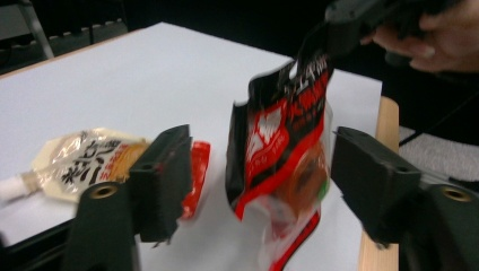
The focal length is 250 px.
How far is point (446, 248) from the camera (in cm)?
4.9
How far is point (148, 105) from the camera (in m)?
0.334
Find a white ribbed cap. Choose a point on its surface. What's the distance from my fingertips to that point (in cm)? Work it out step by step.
Where the fingertips would meet: pixel (260, 152), depth ≈ 11.4 cm
White ribbed cap: pixel (14, 189), depth ≈ 20.1 cm
Forward = object depth − fingertip depth = 20.1 − 11.4 = 8.7 cm
Right of the fingertips ≈ -19.5 cm
Down from the fingertips ≈ 3.6 cm
Total distance = √(forward² + right² + down²) = √(8.7² + (-19.5)² + 3.6²) = 21.7 cm
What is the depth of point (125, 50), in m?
0.461
